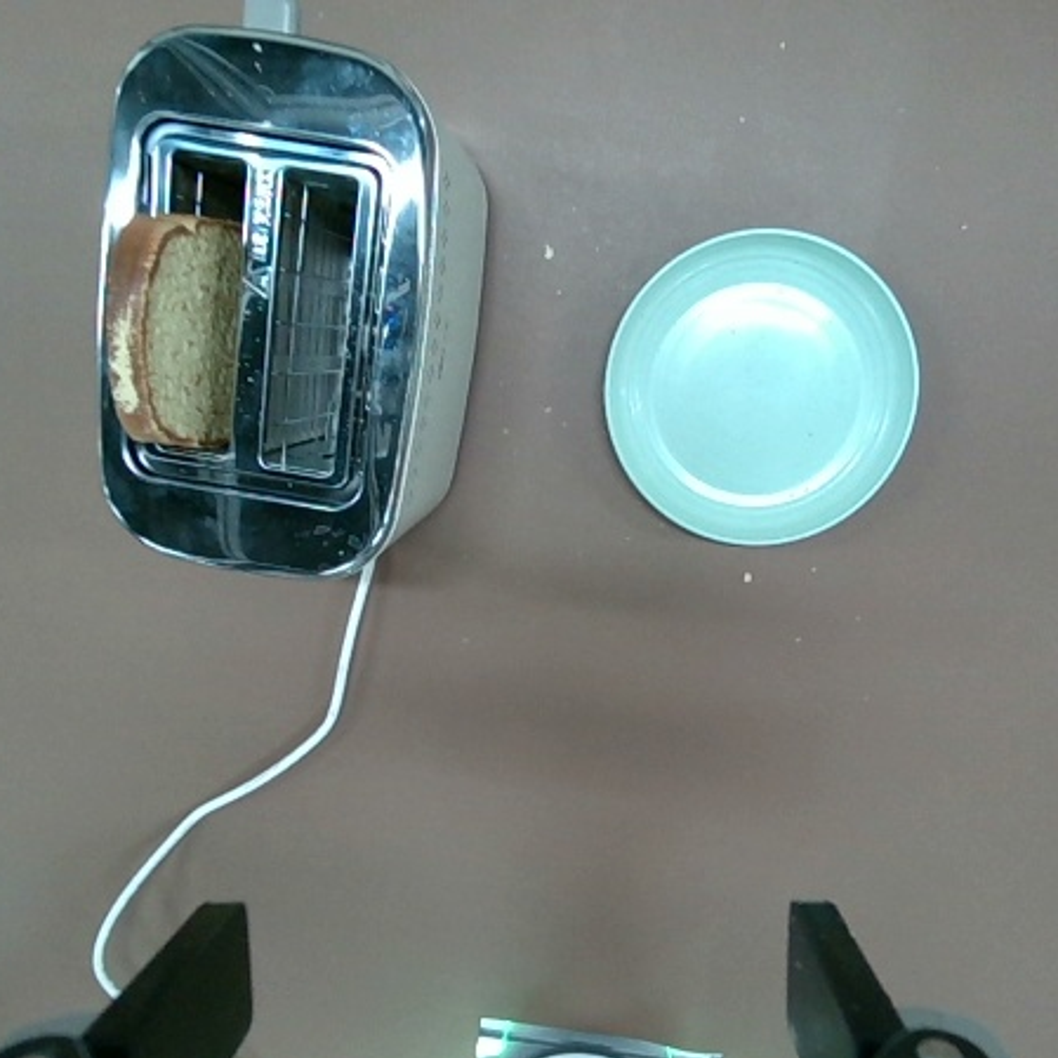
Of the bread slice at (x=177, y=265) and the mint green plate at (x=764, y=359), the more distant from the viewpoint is the mint green plate.
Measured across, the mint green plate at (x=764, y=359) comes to 197 mm.
